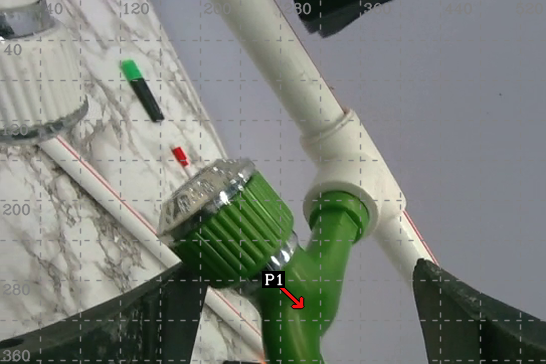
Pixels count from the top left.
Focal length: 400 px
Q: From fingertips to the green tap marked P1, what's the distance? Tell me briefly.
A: Right now, the green tap marked P1 is 2.1 cm from the gripper tips.
